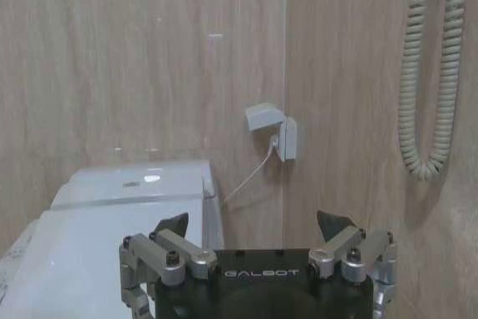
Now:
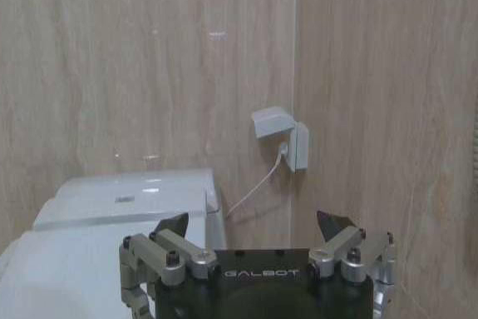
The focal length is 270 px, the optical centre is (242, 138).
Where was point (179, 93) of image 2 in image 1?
[179, 91]
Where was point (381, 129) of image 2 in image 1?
[351, 119]
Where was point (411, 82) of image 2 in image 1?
[371, 79]
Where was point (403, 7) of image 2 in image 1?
[366, 16]
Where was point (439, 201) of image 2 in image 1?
[390, 176]
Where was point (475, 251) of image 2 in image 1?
[412, 211]
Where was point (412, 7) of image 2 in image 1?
[372, 16]
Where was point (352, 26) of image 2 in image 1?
[329, 31]
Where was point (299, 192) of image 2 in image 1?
[289, 181]
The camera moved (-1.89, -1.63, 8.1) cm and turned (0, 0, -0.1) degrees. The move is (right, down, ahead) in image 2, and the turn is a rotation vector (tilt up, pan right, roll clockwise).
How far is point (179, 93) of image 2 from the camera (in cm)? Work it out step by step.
Match in image 1: (179, 91)
Lens distortion: small, but non-square pixels can throw off triangulation
Depth by eye: about 84.9 cm
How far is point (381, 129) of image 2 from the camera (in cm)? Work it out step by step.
Match in image 1: (351, 119)
Lens distortion: small
With the camera's turn undone = (351, 119) rotated by (0, 0, 0.1) degrees = (351, 119)
Disparity in x = 351 - 381 = -30 px
Pixels from centre = 351 - 242 = 109 px
Depth = (focal length * move right - pixels from centre * move ahead) / disparity = (270 * (-1.89) - 109 * 8.1) / (-30) = (-510.3 - 882.9) / (-30) = -1393.2 / (-30) = 46.4 cm
